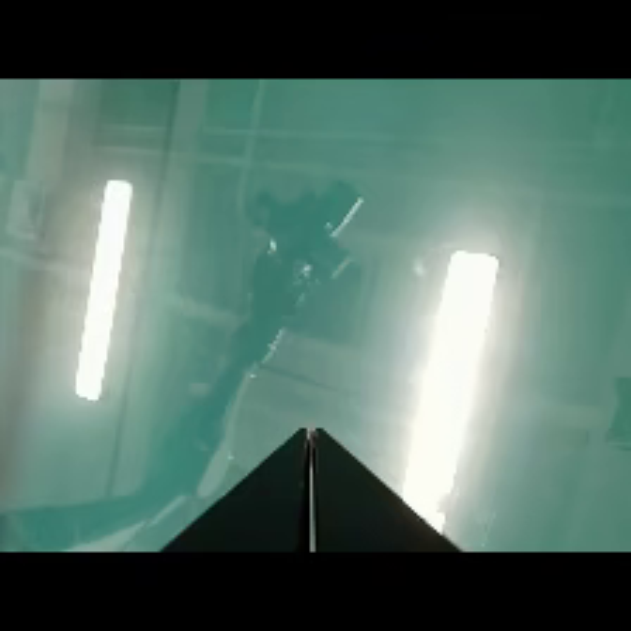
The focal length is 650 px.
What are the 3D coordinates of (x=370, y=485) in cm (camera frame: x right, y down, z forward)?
(1.9, 2.7, 13.0)

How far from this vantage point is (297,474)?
0.14m

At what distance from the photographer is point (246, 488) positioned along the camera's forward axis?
129mm

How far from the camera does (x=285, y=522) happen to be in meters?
0.12

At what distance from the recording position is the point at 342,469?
0.14 metres

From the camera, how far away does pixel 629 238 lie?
28.9cm

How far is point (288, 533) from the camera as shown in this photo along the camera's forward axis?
12.1cm

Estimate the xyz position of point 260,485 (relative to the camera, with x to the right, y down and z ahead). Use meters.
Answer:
(-0.003, 0.027, 0.130)

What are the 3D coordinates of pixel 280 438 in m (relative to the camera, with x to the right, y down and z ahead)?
(0.004, 0.054, 0.401)

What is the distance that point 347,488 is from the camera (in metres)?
0.13

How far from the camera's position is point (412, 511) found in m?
0.12

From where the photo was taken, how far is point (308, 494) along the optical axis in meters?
0.15
